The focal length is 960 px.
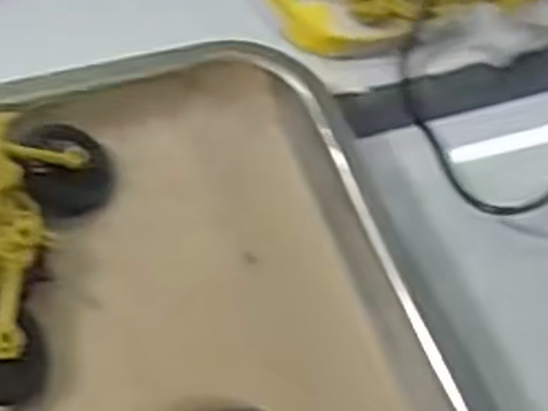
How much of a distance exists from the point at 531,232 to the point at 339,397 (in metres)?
0.108

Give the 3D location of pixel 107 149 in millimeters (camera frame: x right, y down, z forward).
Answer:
(-67, -23, 379)

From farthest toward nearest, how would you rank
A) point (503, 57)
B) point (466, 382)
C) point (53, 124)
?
point (503, 57) → point (53, 124) → point (466, 382)

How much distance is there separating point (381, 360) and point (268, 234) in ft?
0.212

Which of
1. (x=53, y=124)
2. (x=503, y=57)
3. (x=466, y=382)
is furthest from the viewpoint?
(x=503, y=57)

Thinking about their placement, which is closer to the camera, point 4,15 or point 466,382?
point 466,382

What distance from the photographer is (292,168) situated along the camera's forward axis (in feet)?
1.266

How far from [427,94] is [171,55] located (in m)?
0.115

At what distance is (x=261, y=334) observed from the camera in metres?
0.352

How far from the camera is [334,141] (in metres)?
0.384

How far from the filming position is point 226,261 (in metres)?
0.366

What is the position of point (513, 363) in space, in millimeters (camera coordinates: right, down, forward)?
(85, 57, 359)

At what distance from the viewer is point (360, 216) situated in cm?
37.2

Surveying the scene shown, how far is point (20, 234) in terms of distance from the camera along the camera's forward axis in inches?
13.15

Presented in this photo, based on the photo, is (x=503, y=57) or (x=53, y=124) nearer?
(x=53, y=124)

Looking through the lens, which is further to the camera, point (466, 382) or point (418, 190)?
point (418, 190)

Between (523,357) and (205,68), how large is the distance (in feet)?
0.547

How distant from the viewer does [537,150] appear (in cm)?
40.4

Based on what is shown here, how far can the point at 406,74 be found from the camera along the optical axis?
0.431 m

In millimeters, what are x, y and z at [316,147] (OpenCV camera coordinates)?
(17, -23, 388)

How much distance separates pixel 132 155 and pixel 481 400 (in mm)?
159

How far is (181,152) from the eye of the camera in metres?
0.385

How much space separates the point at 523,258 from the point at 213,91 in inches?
5.45
